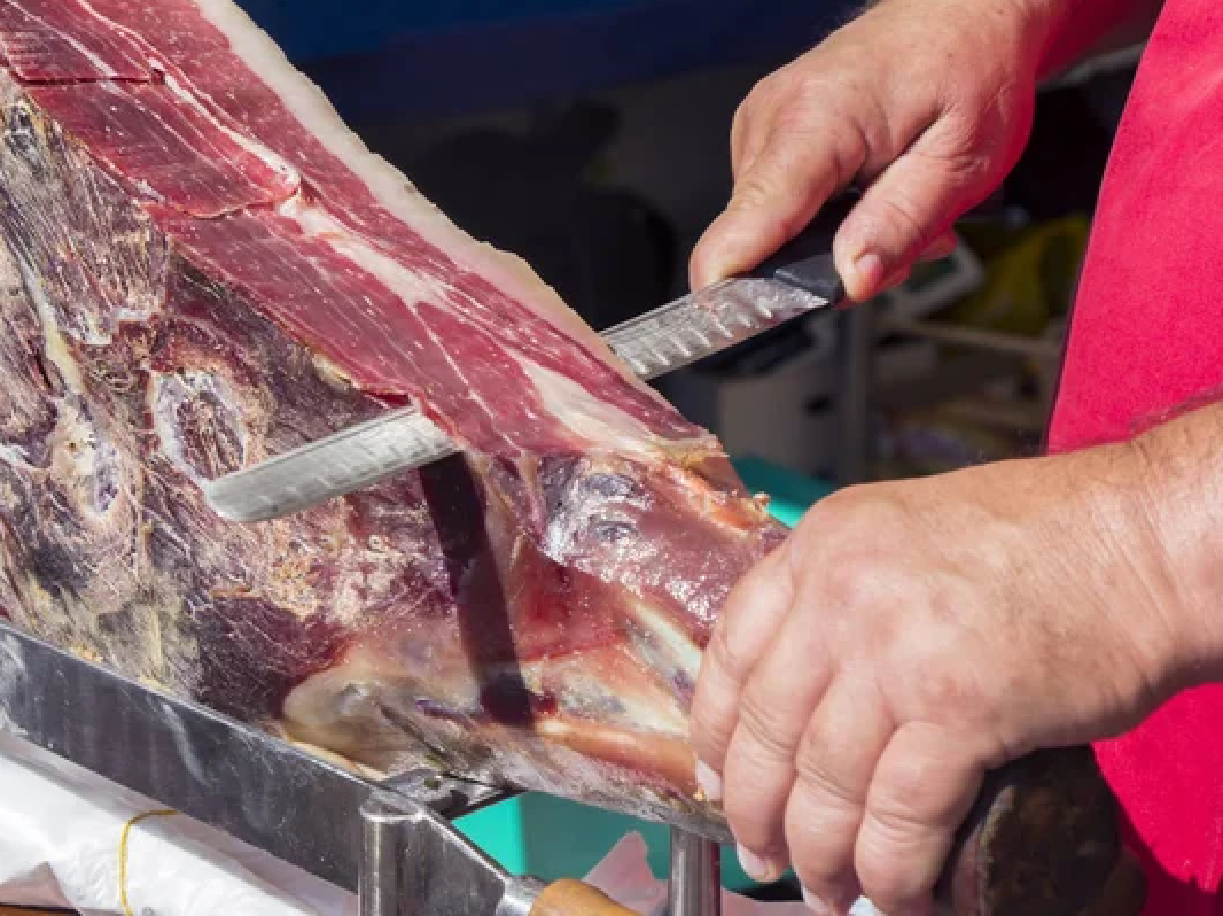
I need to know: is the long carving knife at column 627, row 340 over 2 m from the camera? No.
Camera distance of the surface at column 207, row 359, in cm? 90.3
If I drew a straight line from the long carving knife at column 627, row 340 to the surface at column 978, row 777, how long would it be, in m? 0.265
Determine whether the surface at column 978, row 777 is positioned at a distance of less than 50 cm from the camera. No.
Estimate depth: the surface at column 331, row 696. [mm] 907
